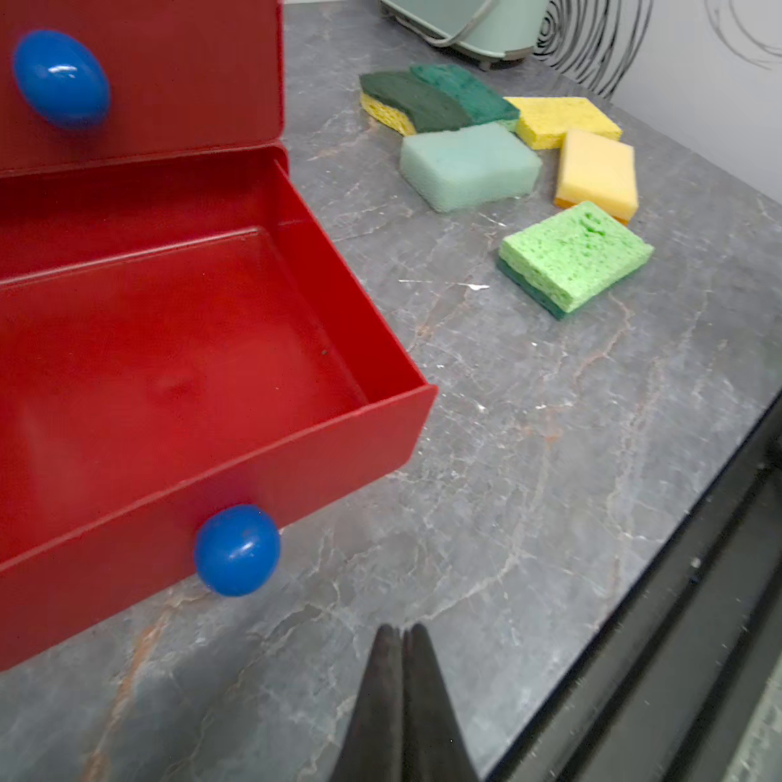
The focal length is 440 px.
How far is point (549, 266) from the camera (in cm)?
31.6
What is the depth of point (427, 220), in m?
0.36
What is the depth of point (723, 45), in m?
0.50
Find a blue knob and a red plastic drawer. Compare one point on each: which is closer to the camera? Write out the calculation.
Blue knob: pixel (61, 79), depth ≈ 16.3 cm
Red plastic drawer: pixel (135, 360), depth ≈ 24.1 cm
Depths: 16.3 < 24.1
Answer: blue knob
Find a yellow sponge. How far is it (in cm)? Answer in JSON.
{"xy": [548, 115], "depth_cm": 47.9}
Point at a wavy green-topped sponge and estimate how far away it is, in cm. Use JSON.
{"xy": [574, 253], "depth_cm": 33.5}
